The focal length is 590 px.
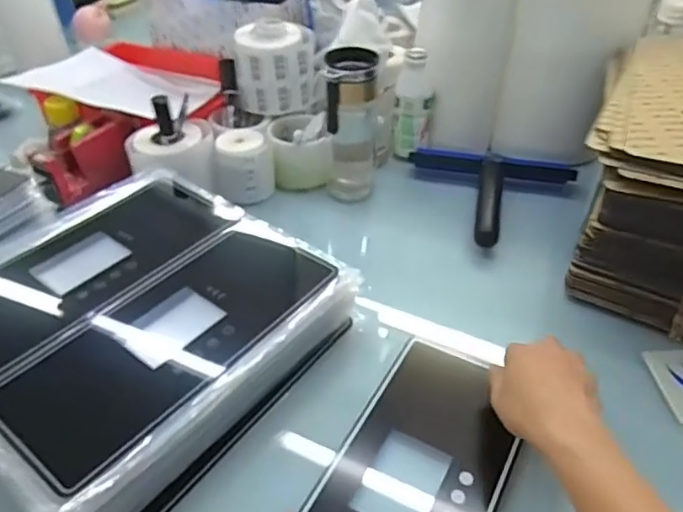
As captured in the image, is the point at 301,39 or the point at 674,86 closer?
the point at 674,86

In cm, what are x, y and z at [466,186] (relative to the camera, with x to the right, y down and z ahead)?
(17.5, -9.8, 82.8)

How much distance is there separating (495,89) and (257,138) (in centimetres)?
33.4

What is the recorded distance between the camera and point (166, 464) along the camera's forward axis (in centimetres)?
44.3

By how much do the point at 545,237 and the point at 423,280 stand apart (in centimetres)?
18.6

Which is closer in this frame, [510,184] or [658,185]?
[658,185]

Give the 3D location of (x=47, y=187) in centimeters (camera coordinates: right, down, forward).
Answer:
(-36.4, -8.5, 73.0)

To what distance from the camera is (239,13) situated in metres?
0.854

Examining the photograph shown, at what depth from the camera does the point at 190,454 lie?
46.0cm

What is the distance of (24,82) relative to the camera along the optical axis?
2.723 ft

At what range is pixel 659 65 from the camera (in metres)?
0.629

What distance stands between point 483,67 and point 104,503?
684 mm

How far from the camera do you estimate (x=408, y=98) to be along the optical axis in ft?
2.594

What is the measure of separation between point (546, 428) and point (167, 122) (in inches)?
21.38

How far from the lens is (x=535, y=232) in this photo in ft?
2.785

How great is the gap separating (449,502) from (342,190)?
1.408 ft

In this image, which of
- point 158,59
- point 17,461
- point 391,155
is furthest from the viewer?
point 158,59

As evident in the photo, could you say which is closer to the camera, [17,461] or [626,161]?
[17,461]

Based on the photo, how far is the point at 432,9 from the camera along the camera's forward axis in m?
0.800

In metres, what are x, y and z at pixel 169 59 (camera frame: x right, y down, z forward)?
(-0.292, -0.334, 1.002)

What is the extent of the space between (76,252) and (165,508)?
277 mm

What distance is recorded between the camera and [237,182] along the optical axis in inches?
29.42

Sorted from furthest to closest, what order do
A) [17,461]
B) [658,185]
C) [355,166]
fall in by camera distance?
[355,166], [658,185], [17,461]
